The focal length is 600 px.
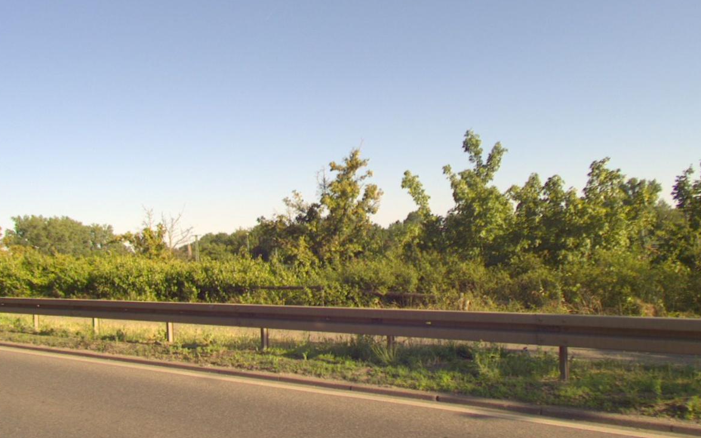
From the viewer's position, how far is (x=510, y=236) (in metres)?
13.5

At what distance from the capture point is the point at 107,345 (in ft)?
29.7

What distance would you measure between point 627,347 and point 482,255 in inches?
306

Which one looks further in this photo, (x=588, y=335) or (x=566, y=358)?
(x=566, y=358)

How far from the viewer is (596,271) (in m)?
10.1

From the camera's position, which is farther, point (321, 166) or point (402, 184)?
point (321, 166)

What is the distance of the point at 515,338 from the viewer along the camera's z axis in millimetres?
5932

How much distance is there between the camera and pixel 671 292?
9.48 metres

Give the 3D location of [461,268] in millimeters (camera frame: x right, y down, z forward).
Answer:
(2171, 947, 11844)

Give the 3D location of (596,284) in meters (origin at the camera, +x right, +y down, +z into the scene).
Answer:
(4.09, 1.07, 10.16)

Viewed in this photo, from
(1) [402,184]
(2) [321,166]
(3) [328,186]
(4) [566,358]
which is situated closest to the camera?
(4) [566,358]

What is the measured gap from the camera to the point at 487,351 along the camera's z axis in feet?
26.2

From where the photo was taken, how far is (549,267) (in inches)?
447

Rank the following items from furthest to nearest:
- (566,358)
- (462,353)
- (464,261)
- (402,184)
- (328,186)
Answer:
(328,186)
(402,184)
(464,261)
(462,353)
(566,358)

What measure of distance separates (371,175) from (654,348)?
10857mm

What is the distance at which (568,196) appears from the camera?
455 inches

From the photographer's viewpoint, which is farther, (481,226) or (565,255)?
(481,226)

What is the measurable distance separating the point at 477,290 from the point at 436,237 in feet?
8.23

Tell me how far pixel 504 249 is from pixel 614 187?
2.57 m

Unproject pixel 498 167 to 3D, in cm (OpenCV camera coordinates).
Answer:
(352, -119, 1456)

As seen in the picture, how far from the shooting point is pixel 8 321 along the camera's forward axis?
13.4m

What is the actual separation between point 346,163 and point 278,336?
701 centimetres

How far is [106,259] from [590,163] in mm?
14227
